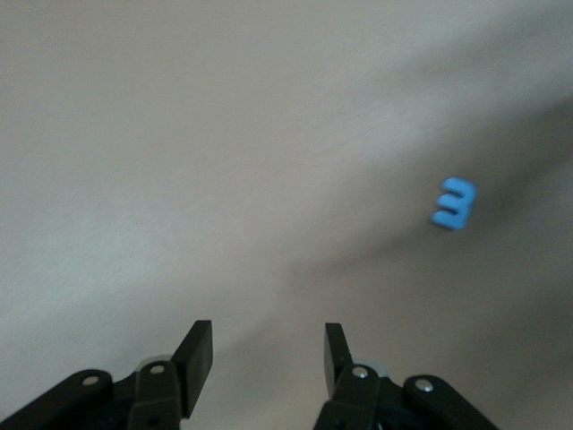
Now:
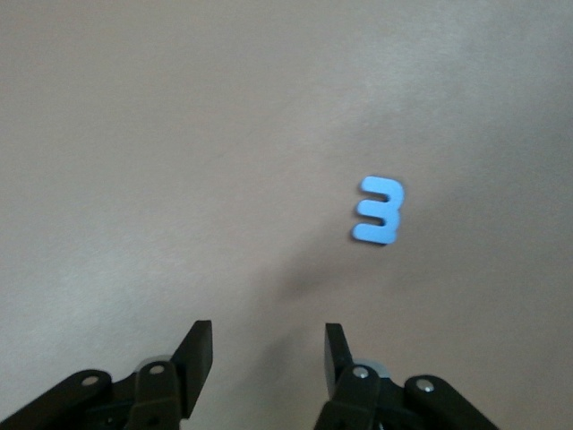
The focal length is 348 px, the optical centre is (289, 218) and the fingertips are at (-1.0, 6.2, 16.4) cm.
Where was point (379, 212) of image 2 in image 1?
[454, 205]
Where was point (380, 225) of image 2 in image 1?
[453, 214]
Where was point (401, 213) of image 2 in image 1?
[472, 206]
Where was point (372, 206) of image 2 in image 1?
[449, 200]
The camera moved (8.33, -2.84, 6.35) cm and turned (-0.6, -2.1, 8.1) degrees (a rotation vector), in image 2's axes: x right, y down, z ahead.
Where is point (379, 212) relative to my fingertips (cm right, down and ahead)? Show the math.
Same point in image 1: (454, 205)
Lens distortion: small
Without the rotation = (454, 205) rotated by (0.6, 2.1, -8.1) degrees = (466, 177)
Parallax in x = 466 − 379 = 87 px
Pixels from centre = 466 − 289 = 177 px
Depth = (focal length × move right − pixels from centre × move ahead) ÷ parallax = (348 × 8.33 − 177 × 6.35) ÷ 87 = (2898.84 − 1123.95) ÷ 87 = 1774.89 ÷ 87 = 20.4 cm
Right of the camera = (x − centre x) × depth ÷ focal length = (379 − 289) × 20.4 ÷ 348 = 5.3 cm
Down from the camera = (y − centre y) × depth ÷ focal length = (212 − 218) × 20.4 ÷ 348 = -0.4 cm
From the fingertips = (right, down, depth) − fingertips = (5.3, -0.4, 20.4) − (-1.0, 6.2, 16.4) = (6.3, -6.6, 4.0) cm
Would the fingertips close on that exact spot? no
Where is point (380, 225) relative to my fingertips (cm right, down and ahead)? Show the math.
Same point in image 1: (453, 214)
Lens distortion: small
Without the rotation = (453, 214) rotated by (0.6, 2.1, -8.1) degrees = (466, 186)
Parallax in x = 466 − 380 = 86 px
Pixels from centre = 466 − 289 = 177 px
Depth = (focal length × move right − pixels from centre × move ahead) ÷ parallax = (348 × 8.33 − 177 × 6.35) ÷ 86 = (2898.84 − 1123.95) ÷ 86 = 1774.89 ÷ 86 = 20.6 cm
Right of the camera = (x − centre x) × depth ÷ focal length = (380 − 289) × 20.6 ÷ 348 = 5.4 cm
Down from the camera = (y − centre y) × depth ÷ focal length = (225 − 218) × 20.6 ÷ 348 = 0.4 cm
From the fingertips = (right, down, depth) − fingertips = (5.4, 0.4, 20.6) − (-1.0, 6.2, 16.4) = (6.4, -5.8, 4.2) cm
Would the fingertips close on that exact spot? no
